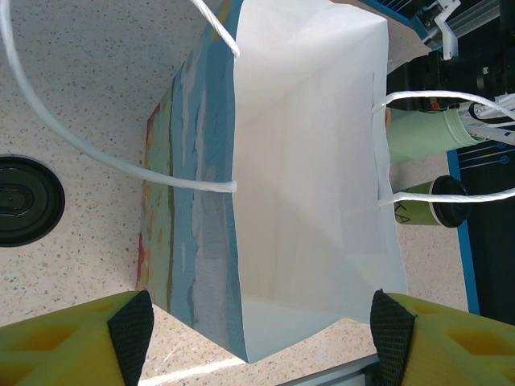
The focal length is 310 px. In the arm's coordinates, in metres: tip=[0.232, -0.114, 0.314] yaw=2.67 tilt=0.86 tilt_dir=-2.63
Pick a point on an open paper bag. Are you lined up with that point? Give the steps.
Open paper bag: at (314, 160)
Where the gripper would land if lowered straight down: (113, 271)
Offset right in the picture ≈ 0.124 m
Offset up in the picture ≈ 0.098 m
Picture right, in the arm's axes = (cos(yaw), sin(yaw)) = (cos(2.67), sin(2.67)) = (-0.891, 0.454)
Picture up, in the arm's axes = (-sin(yaw), cos(yaw)) = (-0.454, -0.891)
Move = offset right × picture right + offset up × picture up = 0.124 × (-0.891, 0.454) + 0.098 × (-0.454, -0.891) = (-0.155, -0.031) m
Target = tip + move = (0.232, -0.114) + (-0.155, -0.031) = (0.077, -0.145) m
Distance to move = √((-0.155)² + (-0.031)²) = 0.158 m
Lined up (within 0.02 m)? 0.158 ≥ 0.02, so no
